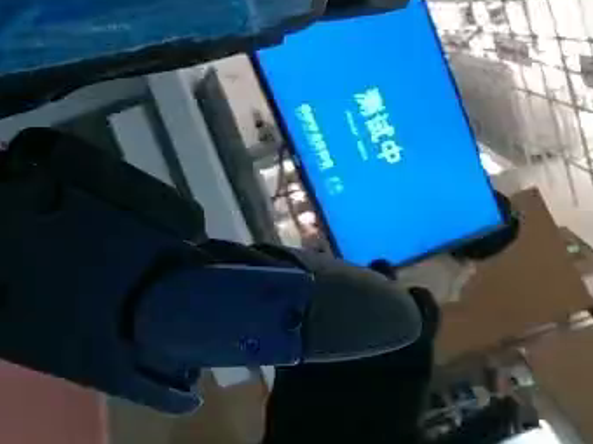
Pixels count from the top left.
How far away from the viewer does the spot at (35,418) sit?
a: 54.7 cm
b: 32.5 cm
b

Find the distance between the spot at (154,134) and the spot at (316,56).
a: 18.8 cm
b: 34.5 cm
b

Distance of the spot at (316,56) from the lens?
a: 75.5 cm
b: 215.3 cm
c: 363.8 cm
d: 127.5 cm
d

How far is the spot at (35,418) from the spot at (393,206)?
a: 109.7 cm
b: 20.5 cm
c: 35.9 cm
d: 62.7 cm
a

